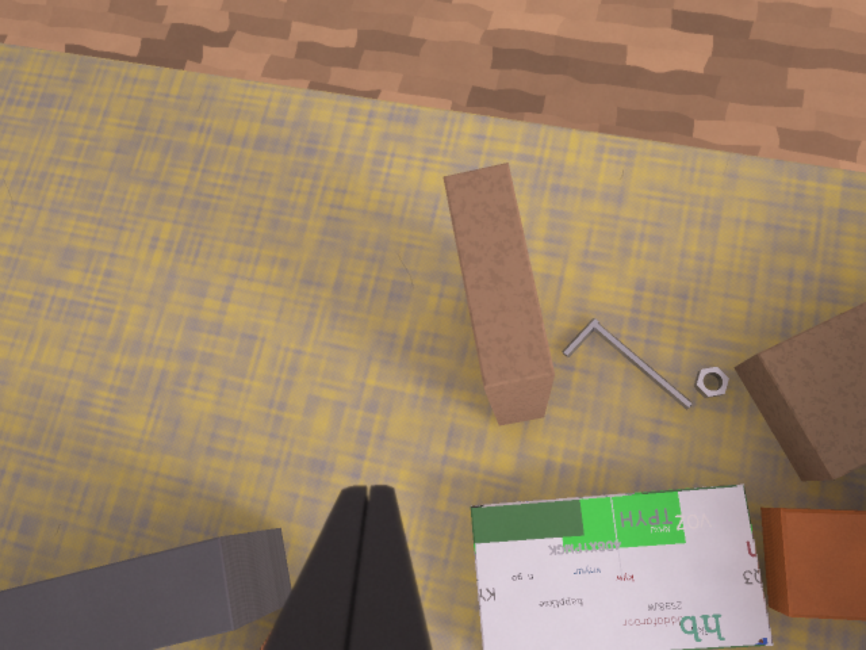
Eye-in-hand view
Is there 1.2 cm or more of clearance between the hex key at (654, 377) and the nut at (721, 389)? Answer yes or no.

no

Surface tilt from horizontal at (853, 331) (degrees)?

0°

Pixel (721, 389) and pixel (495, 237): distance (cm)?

16.0 cm

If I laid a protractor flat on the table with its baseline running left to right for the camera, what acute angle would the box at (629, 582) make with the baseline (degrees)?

5°

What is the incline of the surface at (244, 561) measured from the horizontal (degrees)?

90°

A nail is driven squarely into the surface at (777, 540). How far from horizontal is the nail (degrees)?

1°

